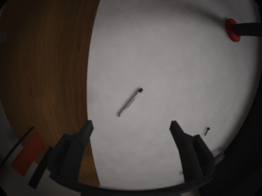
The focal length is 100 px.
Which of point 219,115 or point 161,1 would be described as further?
point 219,115

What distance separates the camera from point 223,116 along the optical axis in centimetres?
28.9

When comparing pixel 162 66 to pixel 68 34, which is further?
pixel 68 34

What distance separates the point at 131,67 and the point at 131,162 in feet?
1.283

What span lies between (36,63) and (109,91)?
1.470m

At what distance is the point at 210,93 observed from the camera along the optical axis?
0.248 meters

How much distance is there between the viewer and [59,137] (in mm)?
1358

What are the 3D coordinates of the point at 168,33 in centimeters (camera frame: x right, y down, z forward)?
(9.1, -15.5, 18.7)

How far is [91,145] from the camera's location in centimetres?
32.9

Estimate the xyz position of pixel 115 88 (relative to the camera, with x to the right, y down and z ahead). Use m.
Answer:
(-0.039, -0.024, 0.241)

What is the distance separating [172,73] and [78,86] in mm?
1050

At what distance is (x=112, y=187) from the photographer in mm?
563

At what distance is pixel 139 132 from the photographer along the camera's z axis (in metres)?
0.299

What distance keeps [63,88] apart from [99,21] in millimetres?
1123

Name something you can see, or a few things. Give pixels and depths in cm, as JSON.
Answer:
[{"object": "pencil", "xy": [130, 101], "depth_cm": 24.7}]

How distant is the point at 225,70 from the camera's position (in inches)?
8.45

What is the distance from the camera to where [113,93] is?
9.70 inches

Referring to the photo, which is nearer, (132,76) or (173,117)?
(132,76)
